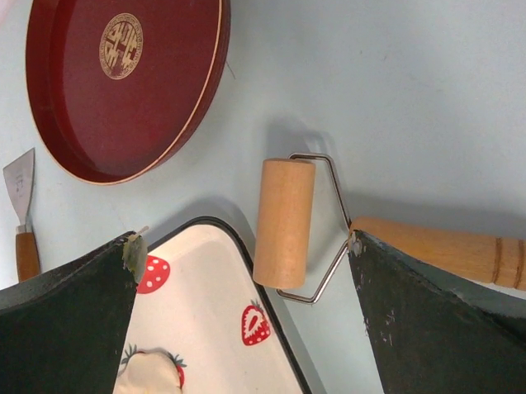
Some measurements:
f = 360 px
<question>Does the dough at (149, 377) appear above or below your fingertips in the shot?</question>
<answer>below</answer>
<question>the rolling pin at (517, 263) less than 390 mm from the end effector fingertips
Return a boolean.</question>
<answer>true</answer>
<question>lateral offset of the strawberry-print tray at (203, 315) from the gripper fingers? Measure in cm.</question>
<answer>left: 4.1</answer>
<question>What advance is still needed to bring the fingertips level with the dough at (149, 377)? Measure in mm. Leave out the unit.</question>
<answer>8</answer>
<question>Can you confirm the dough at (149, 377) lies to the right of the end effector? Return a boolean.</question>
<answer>false</answer>
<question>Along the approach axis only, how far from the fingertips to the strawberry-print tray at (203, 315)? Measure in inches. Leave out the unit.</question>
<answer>1.8</answer>
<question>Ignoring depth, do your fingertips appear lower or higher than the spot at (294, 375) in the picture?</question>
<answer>higher</answer>
